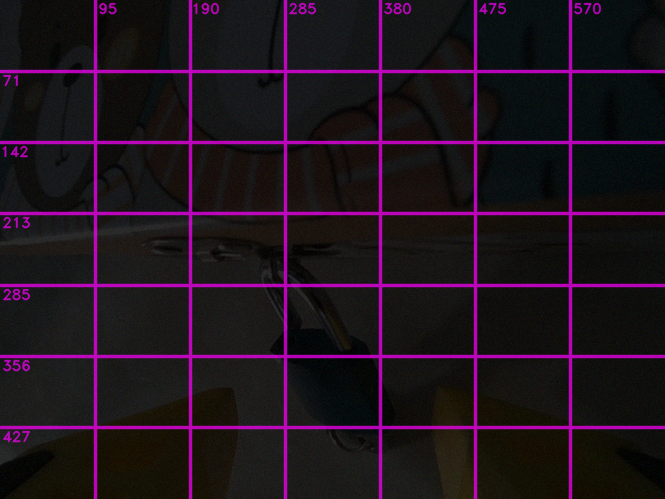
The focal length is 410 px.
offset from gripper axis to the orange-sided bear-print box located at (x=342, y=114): Right: 0 millimeters / up: 67 millimeters
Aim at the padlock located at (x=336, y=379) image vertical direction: Up
